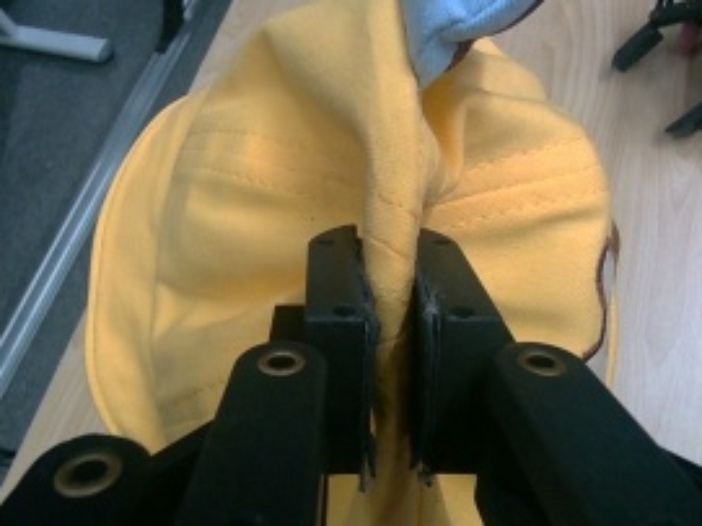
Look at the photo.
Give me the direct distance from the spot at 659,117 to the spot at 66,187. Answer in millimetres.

About 1318 mm.

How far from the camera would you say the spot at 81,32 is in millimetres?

About 1581 mm.

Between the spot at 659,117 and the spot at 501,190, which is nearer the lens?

The spot at 501,190.

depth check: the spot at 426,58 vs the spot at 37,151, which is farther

The spot at 37,151.

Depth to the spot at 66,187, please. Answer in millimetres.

About 1369 mm.

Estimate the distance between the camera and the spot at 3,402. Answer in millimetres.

About 1172 mm.

